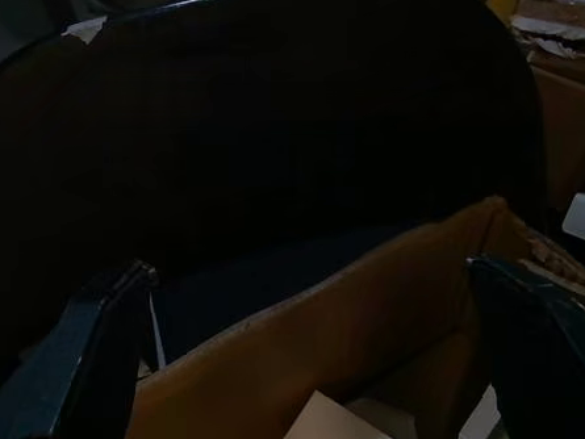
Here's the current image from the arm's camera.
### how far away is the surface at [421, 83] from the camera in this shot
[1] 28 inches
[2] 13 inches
[2] 13 inches

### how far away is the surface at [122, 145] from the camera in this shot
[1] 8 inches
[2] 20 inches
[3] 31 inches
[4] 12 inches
[4] 12 inches

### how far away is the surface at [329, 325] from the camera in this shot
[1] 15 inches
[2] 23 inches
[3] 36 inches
[1] 15 inches

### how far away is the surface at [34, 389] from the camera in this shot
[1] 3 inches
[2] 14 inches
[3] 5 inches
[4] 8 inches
[1] 3 inches

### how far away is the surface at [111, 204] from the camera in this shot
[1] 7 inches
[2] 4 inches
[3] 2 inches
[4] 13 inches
[4] 13 inches

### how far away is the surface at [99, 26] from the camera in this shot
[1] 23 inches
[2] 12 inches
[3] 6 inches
[2] 12 inches

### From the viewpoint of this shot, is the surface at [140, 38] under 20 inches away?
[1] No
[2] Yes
[2] Yes

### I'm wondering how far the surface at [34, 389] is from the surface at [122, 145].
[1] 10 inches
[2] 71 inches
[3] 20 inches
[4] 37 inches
[1] 10 inches

